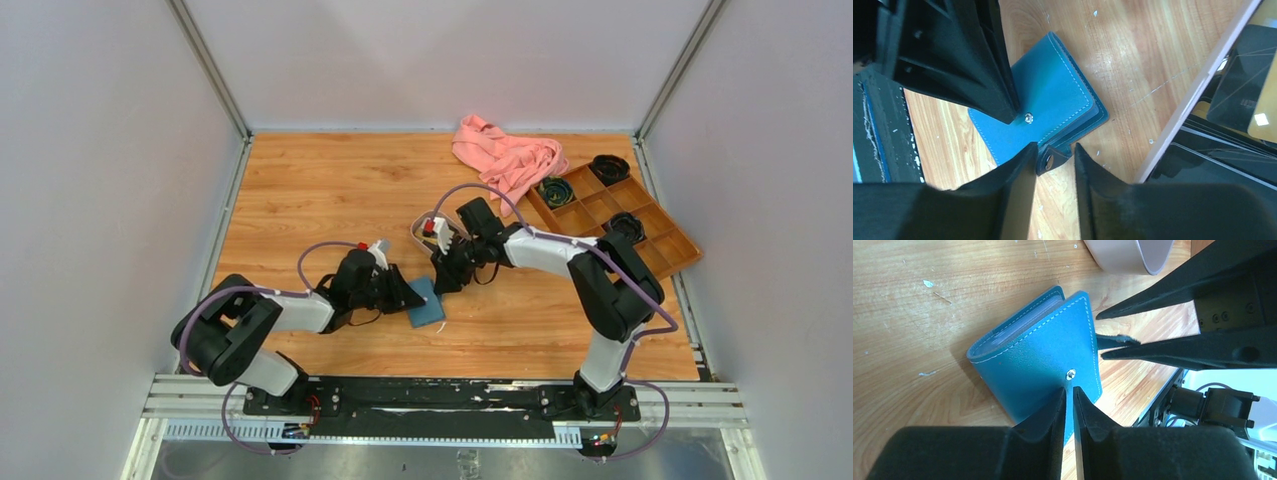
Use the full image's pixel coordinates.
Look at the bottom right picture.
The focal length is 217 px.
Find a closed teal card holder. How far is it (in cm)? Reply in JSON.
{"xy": [1038, 355], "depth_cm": 11.9}
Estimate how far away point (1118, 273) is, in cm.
17.4
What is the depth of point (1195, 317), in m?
0.529
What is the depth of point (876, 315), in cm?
8.1
